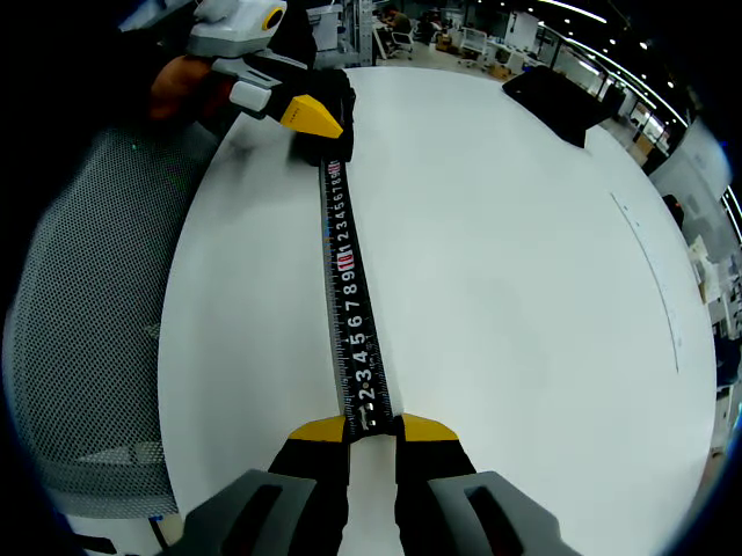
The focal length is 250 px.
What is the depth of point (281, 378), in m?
0.136
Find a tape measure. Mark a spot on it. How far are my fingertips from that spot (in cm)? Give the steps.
Where the fingertips would meet: pixel (380, 405), depth ≈ 12.5 cm
Tape measure: pixel (354, 341), depth ≈ 12.5 cm
Forward = object depth − fingertip depth = 12.5 − 12.5 = 0.0 cm
Right of the fingertips ≈ -1.4 cm
Down from the fingertips ≈ -3.7 cm
Distance = √(forward² + right² + down²) = √(0.0² + (-1.4)² + (-3.7)²) = 4.0 cm
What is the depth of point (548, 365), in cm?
13.8
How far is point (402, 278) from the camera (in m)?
0.162
